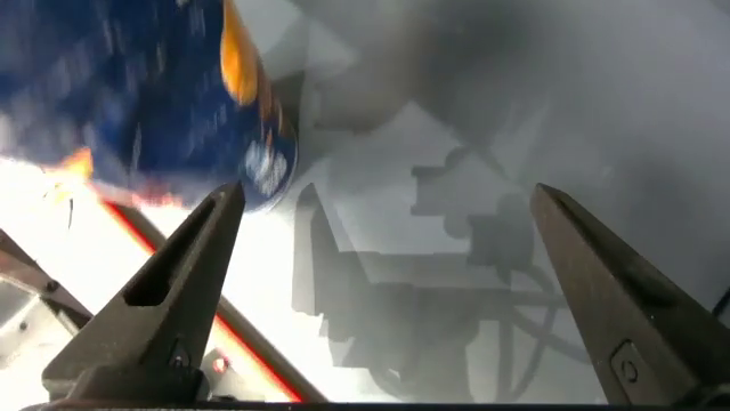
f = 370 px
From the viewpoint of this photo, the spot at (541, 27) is 22 cm away.
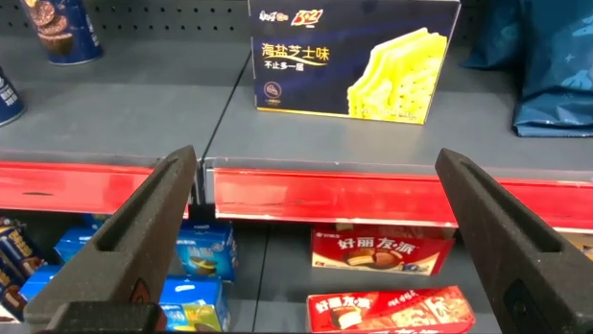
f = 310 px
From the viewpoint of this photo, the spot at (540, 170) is 25 cm away.
